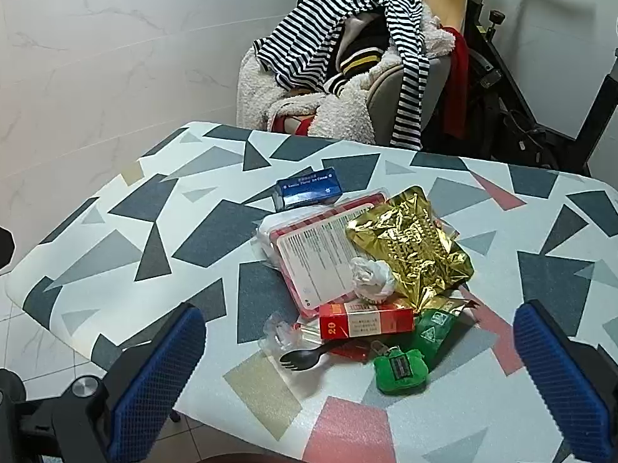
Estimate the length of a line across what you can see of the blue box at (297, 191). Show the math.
Physical size ≈ 8.8 cm
Edges: (273, 196), (338, 183)
Apparent size = √((338 - 273)² + (196 - 183)²) = 66 px
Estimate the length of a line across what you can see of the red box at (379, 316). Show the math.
Physical size ≈ 8.8 cm
Edges: (319, 322), (412, 313)
Apparent size = √((412 - 319)² + (322 - 313)²) = 93 px
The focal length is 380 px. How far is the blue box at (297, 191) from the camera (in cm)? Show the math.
Distance from the camera = focal length · physical size / apparent size = 380 · 8.8 / 66 = 50.7 cm
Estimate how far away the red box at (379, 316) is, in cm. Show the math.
Distance from the camera = focal length · physical size / apparent size = 380 · 8.8 / 93 = 36.0 cm
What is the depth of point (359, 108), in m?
0.869
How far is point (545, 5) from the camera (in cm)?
119.1
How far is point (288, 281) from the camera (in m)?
0.397
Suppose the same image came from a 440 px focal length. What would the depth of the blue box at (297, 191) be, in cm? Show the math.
Distance from the camera = focal length · physical size / apparent size = 440 · 8.8 / 66 = 58.7 cm
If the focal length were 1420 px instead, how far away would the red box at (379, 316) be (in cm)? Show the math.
Distance from the camera = focal length · physical size / apparent size = 1420 · 8.8 / 93 = 134.4 cm
